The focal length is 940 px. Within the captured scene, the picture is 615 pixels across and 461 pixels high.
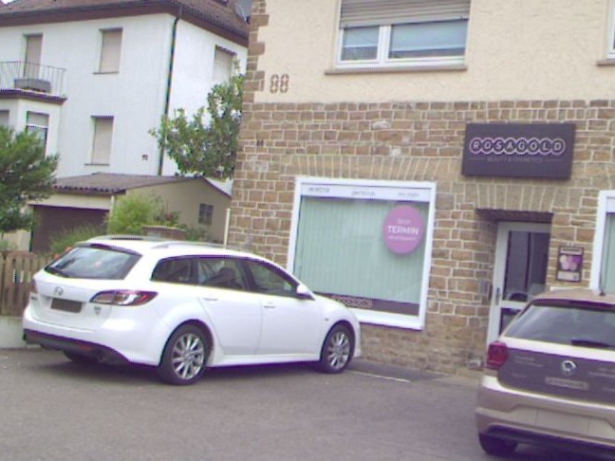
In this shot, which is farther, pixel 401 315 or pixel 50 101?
pixel 50 101

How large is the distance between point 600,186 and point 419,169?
2.77 metres

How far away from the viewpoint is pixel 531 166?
493 inches

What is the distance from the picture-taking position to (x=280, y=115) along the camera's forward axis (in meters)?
15.4

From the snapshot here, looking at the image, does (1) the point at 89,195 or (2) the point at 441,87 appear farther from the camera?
(1) the point at 89,195

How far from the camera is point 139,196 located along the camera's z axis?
70.5ft

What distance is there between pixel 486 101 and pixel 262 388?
17.6 feet

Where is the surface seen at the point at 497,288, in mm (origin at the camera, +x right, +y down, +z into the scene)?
(2800, 822, 13503)

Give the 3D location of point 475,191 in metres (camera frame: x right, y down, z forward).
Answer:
(2.38, -0.53, 13.12)

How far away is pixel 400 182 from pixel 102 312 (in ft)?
18.9

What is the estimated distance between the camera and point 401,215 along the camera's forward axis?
13853 mm

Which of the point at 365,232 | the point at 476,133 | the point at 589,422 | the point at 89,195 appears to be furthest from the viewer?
the point at 89,195

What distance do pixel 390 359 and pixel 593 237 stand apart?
3478 millimetres

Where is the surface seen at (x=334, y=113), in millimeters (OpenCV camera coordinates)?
(441, -1752, 14762)

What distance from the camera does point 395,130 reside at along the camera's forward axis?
14.1m

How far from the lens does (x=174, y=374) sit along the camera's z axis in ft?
32.2

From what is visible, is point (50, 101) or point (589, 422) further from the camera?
point (50, 101)

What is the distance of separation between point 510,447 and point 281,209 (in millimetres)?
8048

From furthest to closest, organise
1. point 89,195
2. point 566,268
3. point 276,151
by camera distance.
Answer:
point 89,195 > point 276,151 > point 566,268

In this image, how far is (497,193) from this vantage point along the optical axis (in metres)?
12.9

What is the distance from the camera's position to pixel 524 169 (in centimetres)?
1261

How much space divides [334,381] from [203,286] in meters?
2.25

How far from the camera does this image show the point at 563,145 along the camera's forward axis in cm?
1230
